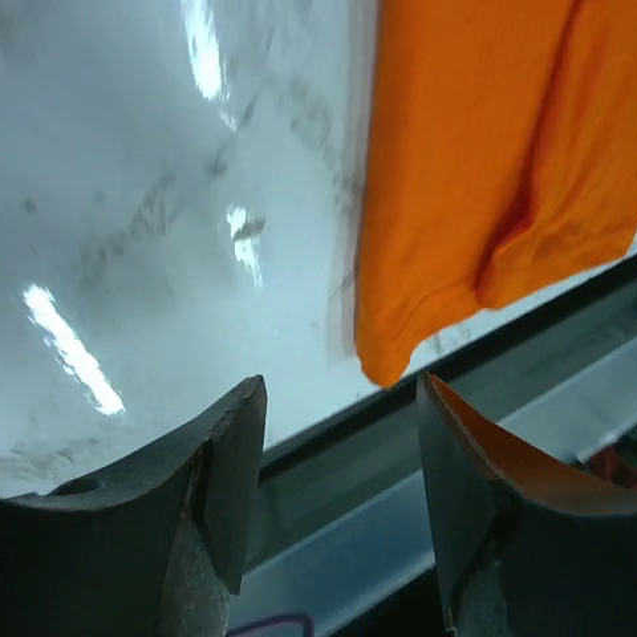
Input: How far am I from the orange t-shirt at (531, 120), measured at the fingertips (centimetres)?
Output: 11.9
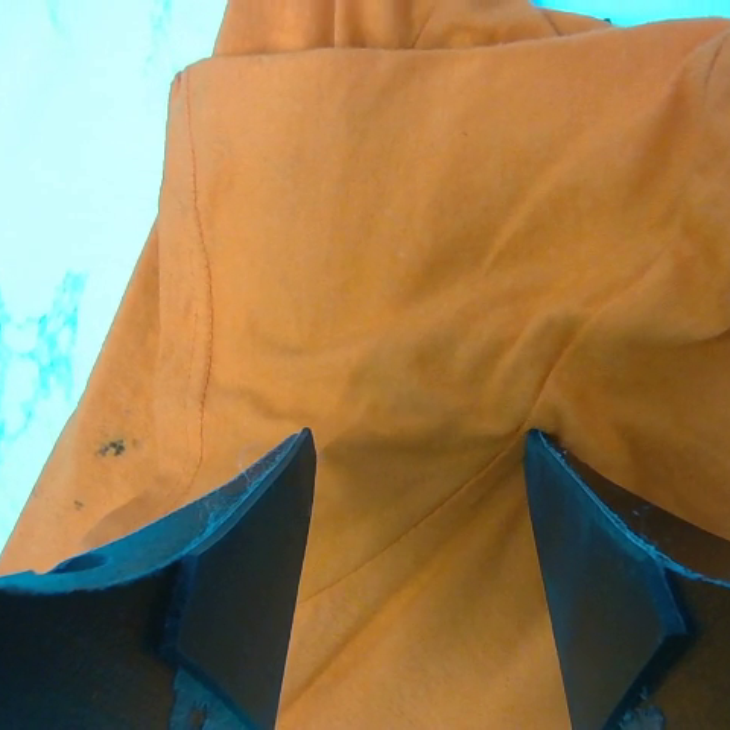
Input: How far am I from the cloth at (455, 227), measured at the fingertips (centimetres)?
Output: 5.9
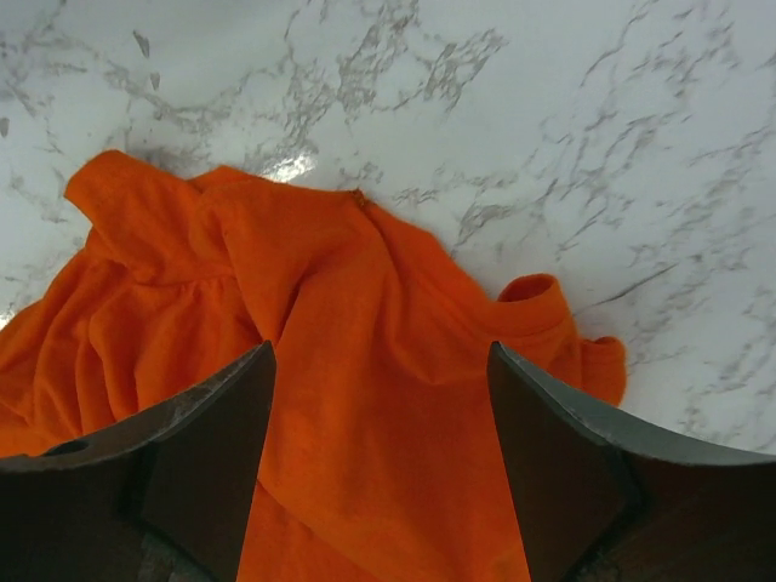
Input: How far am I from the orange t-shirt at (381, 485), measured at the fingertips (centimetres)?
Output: 10.6
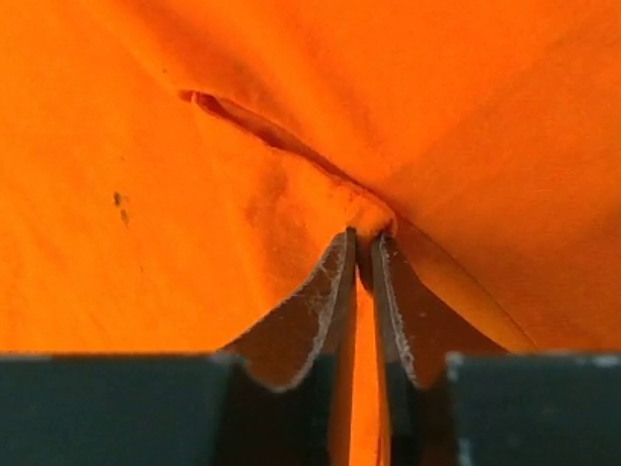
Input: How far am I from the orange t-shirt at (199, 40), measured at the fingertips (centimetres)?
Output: 7.3
